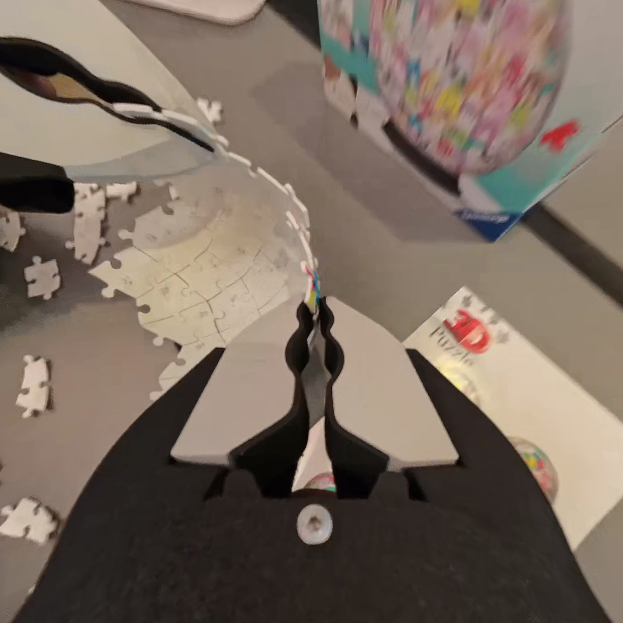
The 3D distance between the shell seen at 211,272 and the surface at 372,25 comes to 18 centimeters.
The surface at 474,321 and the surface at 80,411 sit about 29 centimeters from each other.
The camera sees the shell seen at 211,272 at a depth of 19 centimeters.
